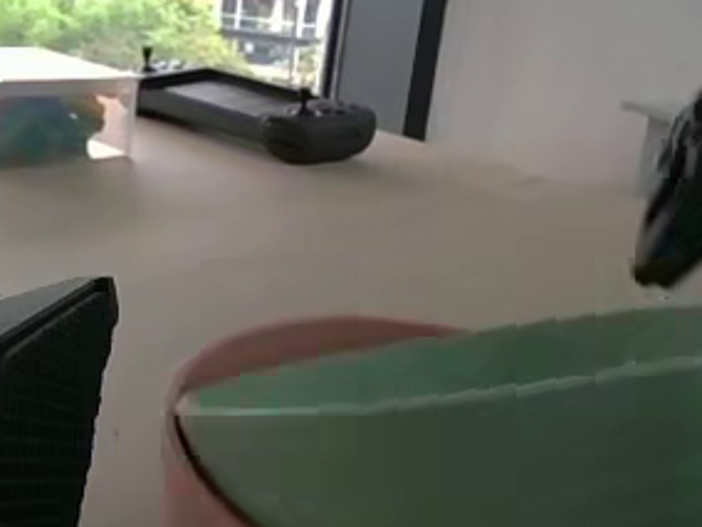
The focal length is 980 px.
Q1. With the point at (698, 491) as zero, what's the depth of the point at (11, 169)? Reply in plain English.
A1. The depth gap between the point at (698, 491) and the farther point at (11, 169) is 0.414 metres.

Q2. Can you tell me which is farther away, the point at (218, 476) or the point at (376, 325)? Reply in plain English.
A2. In this photo, of the point at (218, 476) and the point at (376, 325), the more distant one is the point at (376, 325).

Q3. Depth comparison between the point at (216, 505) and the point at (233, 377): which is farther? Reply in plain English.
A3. Between the point at (216, 505) and the point at (233, 377), the one lying at greater depth is the point at (233, 377).

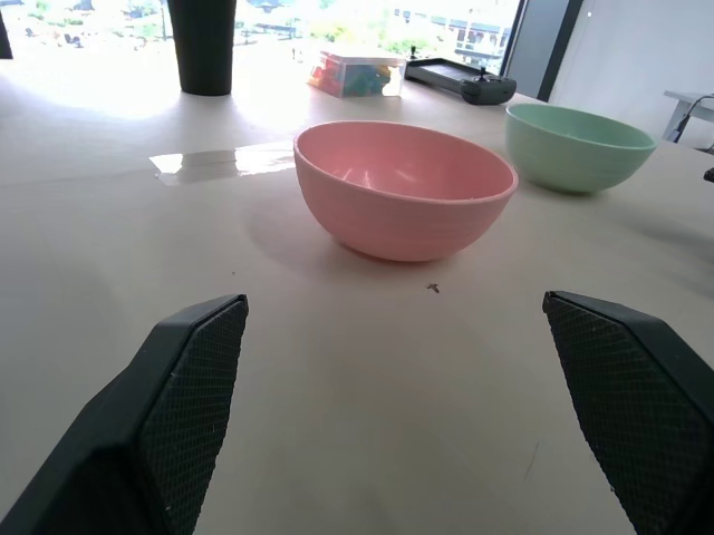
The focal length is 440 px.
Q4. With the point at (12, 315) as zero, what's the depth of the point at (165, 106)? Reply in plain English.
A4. The depth gap between the point at (12, 315) and the farther point at (165, 106) is 0.275 metres.

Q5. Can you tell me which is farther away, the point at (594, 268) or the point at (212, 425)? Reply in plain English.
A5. In this photo, of the point at (594, 268) and the point at (212, 425), the more distant one is the point at (594, 268).

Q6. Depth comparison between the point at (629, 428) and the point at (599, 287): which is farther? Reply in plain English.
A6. Between the point at (629, 428) and the point at (599, 287), the one lying at greater depth is the point at (599, 287).

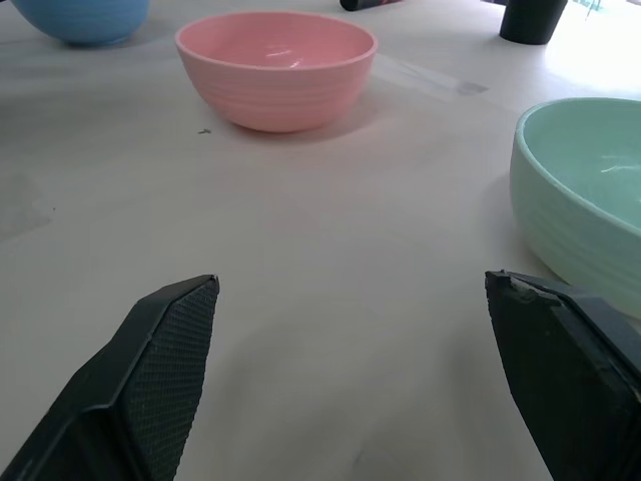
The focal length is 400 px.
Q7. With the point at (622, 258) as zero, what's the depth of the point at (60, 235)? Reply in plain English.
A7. The depth gap between the point at (622, 258) and the farther point at (60, 235) is 0.052 metres.

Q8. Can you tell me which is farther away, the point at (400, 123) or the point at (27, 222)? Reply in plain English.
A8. In this photo, of the point at (400, 123) and the point at (27, 222), the more distant one is the point at (400, 123).

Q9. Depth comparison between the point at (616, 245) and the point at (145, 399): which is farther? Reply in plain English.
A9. Between the point at (616, 245) and the point at (145, 399), the one lying at greater depth is the point at (616, 245).

